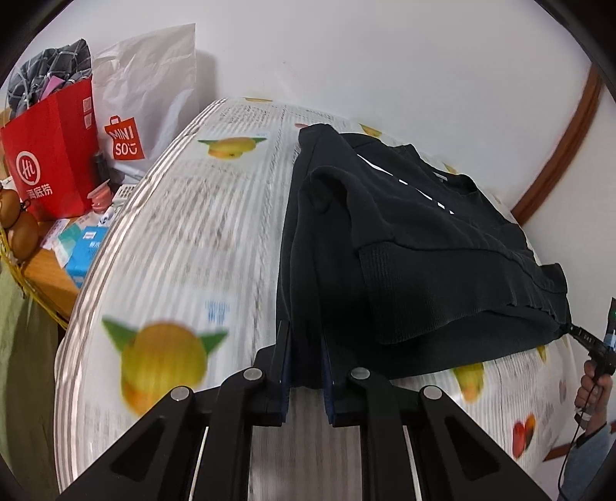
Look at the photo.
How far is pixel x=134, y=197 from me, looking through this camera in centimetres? From the lens, pixel x=134, y=197 is about 17.2 centimetres away.
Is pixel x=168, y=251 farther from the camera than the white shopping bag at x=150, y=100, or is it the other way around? In this photo, of pixel x=168, y=251 and the white shopping bag at x=150, y=100, the more distant one is the white shopping bag at x=150, y=100.
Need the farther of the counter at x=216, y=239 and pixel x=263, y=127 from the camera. Between pixel x=263, y=127 and the counter at x=216, y=239, the one that lies farther from the camera is pixel x=263, y=127.
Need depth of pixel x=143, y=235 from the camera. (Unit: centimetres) The estimated depth of pixel x=143, y=235 from the camera is 15.2 centimetres.
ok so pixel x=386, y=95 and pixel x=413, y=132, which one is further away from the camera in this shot As for pixel x=386, y=95 and pixel x=413, y=132, the farther away is pixel x=413, y=132.
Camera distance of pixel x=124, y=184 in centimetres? Looking through the camera, pixel x=124, y=184 is about 38.1 centimetres away.
